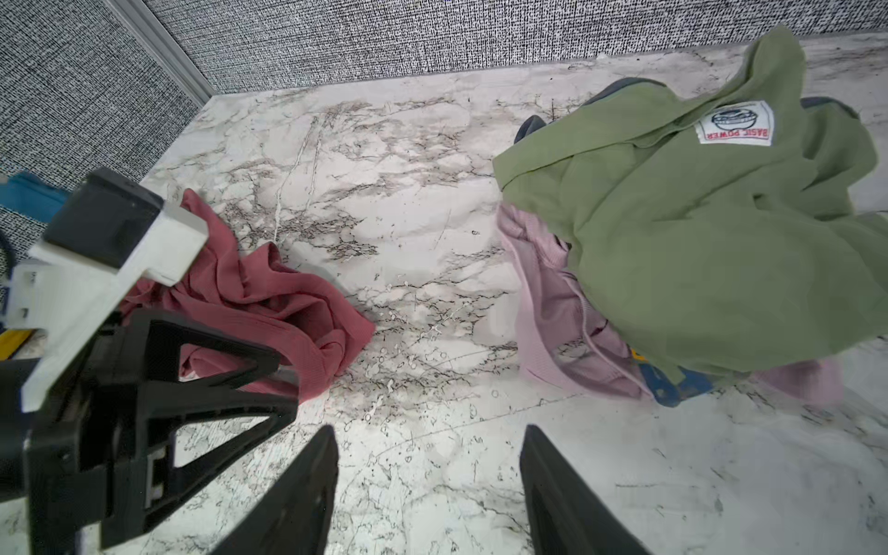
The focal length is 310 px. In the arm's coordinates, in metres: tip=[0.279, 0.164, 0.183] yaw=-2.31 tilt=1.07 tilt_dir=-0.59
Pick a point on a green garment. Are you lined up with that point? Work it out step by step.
Green garment: at (729, 262)
Where the gripper would land if lowered straight down: (487, 469)
Offset right in the picture ≈ 0.143 m
Offset up in the picture ≈ 0.079 m
Picture right, in the arm's axes = (cos(yaw), sin(yaw)) = (cos(-2.31), sin(-2.31)) = (-0.674, -0.739)
Picture up, in the arm's axes = (-sin(yaw), cos(yaw)) = (0.739, -0.674)
Move = offset right * picture right + offset up * picture up = 0.143 * (-0.674, -0.739) + 0.079 * (0.739, -0.674) = (-0.038, -0.159) m
Goal = tip + move = (0.279, 0.164) + (-0.038, -0.159) = (0.241, 0.005) m
Length of the move = sqrt((-0.038)^2 + (-0.159)^2) = 0.163 m
Lined up (within 0.02 m)? 0.163 >= 0.02, so no
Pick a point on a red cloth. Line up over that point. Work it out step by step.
Red cloth: at (279, 307)
Where the gripper would land if lowered straight down: (487, 469)
Offset right in the picture ≈ -0.198 m
Offset up in the picture ≈ 0.136 m
Picture right, in the arm's axes = (cos(yaw), sin(yaw)) = (cos(-2.31), sin(-2.31)) = (-0.674, -0.739)
Picture up, in the arm's axes = (-sin(yaw), cos(yaw)) = (0.739, -0.674)
Move = offset right * picture right + offset up * picture up = -0.198 * (-0.674, -0.739) + 0.136 * (0.739, -0.674) = (0.234, 0.055) m
Goal = tip + move = (0.279, 0.164) + (0.234, 0.055) = (0.513, 0.219) m
Length of the move = sqrt(0.234^2 + 0.055^2) = 0.240 m
Lined up to begin with (within 0.02 m)? 0.240 >= 0.02, so no
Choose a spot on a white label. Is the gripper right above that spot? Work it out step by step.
White label: at (738, 124)
Where the gripper would land if lowered straight down: (487, 469)
Offset right in the picture ≈ 0.191 m
Offset up in the picture ≈ 0.171 m
Picture right, in the arm's axes = (cos(yaw), sin(yaw)) = (cos(-2.31), sin(-2.31)) = (-0.674, -0.739)
Picture up, in the arm's axes = (-sin(yaw), cos(yaw)) = (0.739, -0.674)
Move = offset right * picture right + offset up * picture up = 0.191 * (-0.674, -0.739) + 0.171 * (0.739, -0.674) = (-0.002, -0.256) m
Goal = tip + move = (0.279, 0.164) + (-0.002, -0.256) = (0.277, -0.092) m
Length of the move = sqrt((-0.002)^2 + (-0.256)^2) = 0.256 m
Lined up (within 0.02 m)? 0.256 >= 0.02, so no
